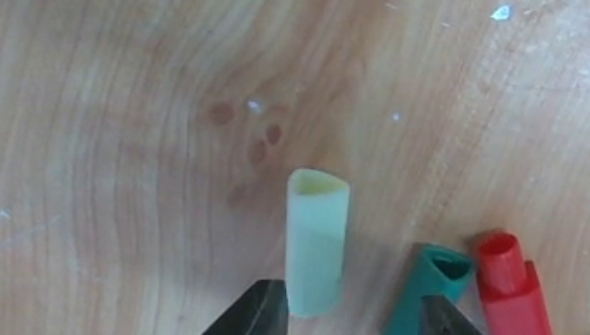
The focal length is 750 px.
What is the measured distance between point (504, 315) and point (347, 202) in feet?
0.14

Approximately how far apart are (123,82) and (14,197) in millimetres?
39

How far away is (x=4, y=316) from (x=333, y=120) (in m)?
0.10

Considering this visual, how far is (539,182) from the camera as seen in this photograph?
15.2 centimetres

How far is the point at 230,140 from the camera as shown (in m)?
0.16

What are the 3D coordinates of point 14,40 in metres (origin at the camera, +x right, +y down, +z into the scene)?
(-0.054, -0.024, 0.151)

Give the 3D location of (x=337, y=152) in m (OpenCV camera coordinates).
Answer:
(0.009, -0.003, 0.154)

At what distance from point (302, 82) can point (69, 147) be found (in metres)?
0.05

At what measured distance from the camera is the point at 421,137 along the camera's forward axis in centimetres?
15.1

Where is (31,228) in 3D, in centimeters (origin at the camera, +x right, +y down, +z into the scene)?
(-5.8, 1.4, 17.1)

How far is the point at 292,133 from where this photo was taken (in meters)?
0.15

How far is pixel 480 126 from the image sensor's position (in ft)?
0.49

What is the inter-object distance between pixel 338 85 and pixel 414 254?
0.04m

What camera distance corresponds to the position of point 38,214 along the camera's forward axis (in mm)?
169

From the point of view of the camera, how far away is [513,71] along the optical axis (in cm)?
14.2

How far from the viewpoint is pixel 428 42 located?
14.2 cm

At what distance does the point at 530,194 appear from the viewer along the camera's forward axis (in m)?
0.15

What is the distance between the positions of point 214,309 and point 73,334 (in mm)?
37
